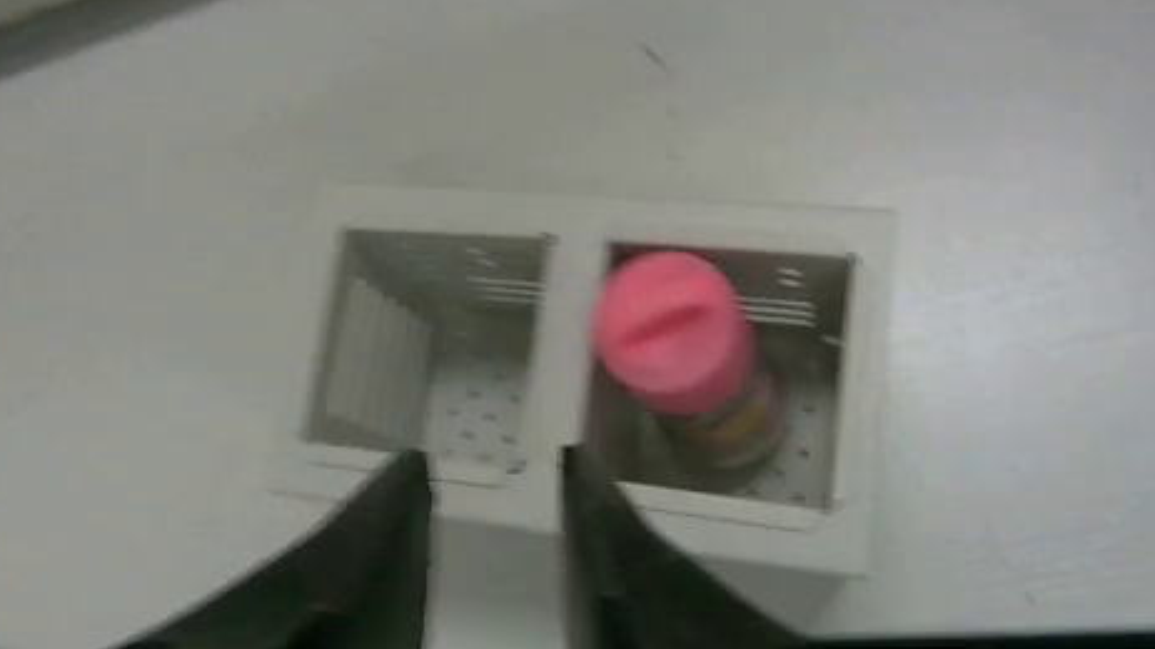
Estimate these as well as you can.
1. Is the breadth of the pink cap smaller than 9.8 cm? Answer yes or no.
yes
